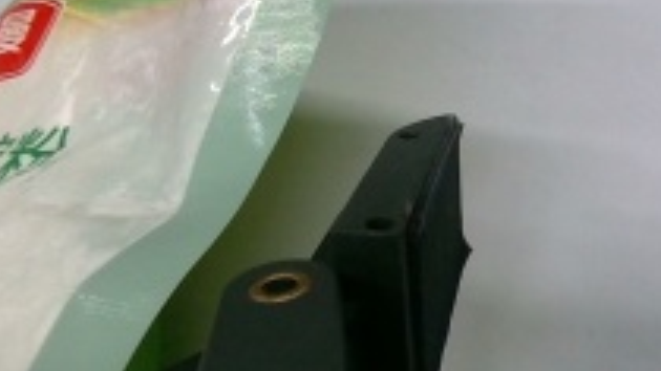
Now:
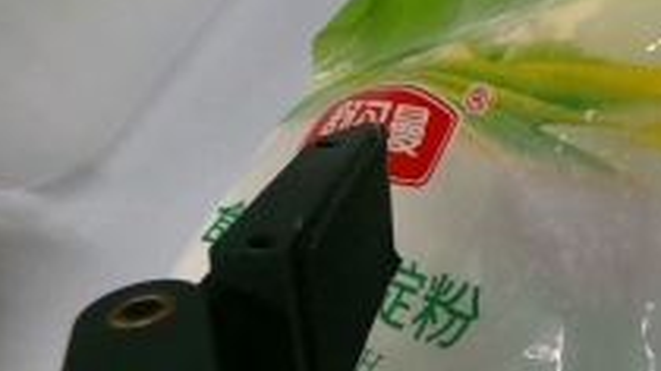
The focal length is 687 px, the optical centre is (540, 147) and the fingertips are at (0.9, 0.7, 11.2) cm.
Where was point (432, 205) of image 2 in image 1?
[33, 83]
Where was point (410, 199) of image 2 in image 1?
[11, 87]
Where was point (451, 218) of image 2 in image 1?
[49, 86]
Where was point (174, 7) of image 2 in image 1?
out of view
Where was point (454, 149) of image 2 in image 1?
[58, 31]
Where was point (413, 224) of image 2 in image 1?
[11, 106]
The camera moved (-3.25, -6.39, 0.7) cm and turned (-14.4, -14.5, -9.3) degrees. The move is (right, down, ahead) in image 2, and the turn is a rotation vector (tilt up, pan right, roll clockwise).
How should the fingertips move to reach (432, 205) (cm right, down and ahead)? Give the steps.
Match in image 1: (33, 83)
Lens distortion: small
Without the rotation = (33, 83) rotated by (14.4, 14.5, 9.3) degrees = (269, -142)
Shift in y = -142 − 205 = -347 px
Pixels from centre = -142 − 147 = -289 px
Depth = (focal length × move down − pixels from centre × move ahead) / shift = (687 × (-6.39) − (-289) × 0.7) / (-347) = (-4389.93 − (-202.3)) / (-347) = -4187.63 / (-347) = 12.1 cm
Right of the camera = (x − centre x) × depth / focal length = (432 − 540) × 12.1 / 687 = -1.9 cm
Down from the camera = (y − centre y) × depth / focal length = (205 − 147) × 12.1 / 687 = 1.0 cm
From the fingertips = (right, down, depth) − fingertips = (-1.9, 1.0, 12.1) − (0.9, 0.7, 11.2) = (-2.8, 0.3, 0.9) cm
Would the fingertips close on that exact spot? maybe
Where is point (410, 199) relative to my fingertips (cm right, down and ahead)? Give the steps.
Match in image 1: (11, 87)
Lens distortion: small
Without the rotation = (11, 87) rotated by (14.4, 14.5, 9.3) degrees = (251, -140)
Shift in y = -140 − 199 = -339 px
Pixels from centre = -140 − 147 = -287 px
Depth = (focal length × move down − pixels from centre × move ahead) / shift = (687 × (-6.39) − (-287) × 0.7) / (-339) = (-4389.93 − (-200.9)) / (-339) = -4189.03 / (-339) = 12.4 cm
Right of the camera = (x − centre x) × depth / focal length = (410 − 540) × 12.4 / 687 = -2.3 cm
Down from the camera = (y − centre y) × depth / focal length = (199 − 147) × 12.4 / 687 = 0.9 cm
From the fingertips = (right, down, depth) − fingertips = (-2.3, 0.9, 12.4) − (0.9, 0.7, 11.2) = (-3.2, 0.2, 1.2) cm
Would the fingertips close on that exact spot? maybe
